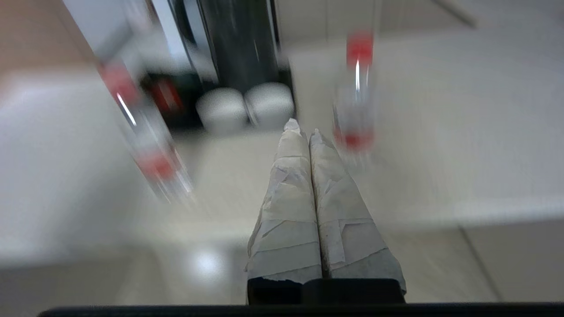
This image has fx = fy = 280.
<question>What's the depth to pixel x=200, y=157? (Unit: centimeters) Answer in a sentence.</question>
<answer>Pixel x=200, y=157 is at a depth of 56.8 centimeters.</answer>
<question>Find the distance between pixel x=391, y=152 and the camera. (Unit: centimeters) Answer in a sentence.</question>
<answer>Pixel x=391, y=152 is at a depth of 51.1 centimeters.</answer>
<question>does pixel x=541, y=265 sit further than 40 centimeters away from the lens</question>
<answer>Yes.</answer>
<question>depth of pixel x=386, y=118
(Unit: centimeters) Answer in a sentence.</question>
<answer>The range from the camera to pixel x=386, y=118 is 58.0 centimeters.</answer>
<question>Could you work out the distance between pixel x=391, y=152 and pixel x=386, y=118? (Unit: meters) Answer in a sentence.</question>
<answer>The actual distance between pixel x=391, y=152 and pixel x=386, y=118 is close to 0.101 meters.</answer>
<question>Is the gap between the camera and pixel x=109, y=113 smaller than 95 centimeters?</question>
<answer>Yes.</answer>
